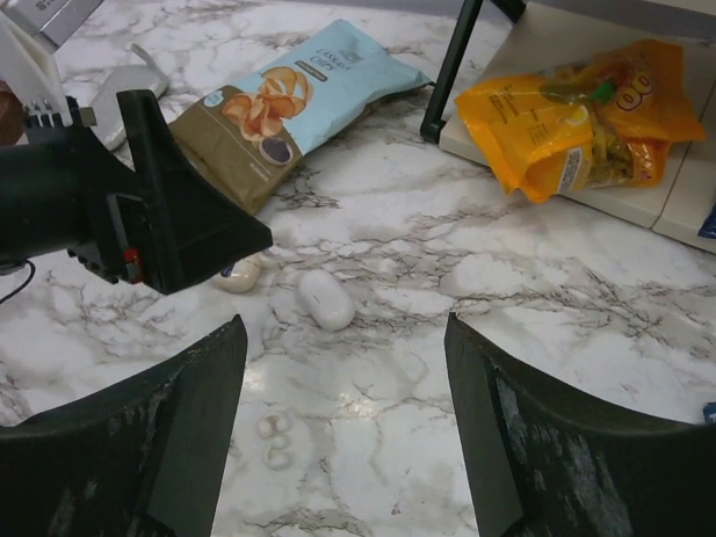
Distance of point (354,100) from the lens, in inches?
19.7
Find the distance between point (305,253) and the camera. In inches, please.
19.1
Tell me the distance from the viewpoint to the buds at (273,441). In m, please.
0.401
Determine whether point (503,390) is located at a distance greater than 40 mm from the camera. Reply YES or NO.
YES
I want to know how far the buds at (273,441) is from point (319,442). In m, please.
0.042
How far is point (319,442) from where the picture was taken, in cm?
39.7
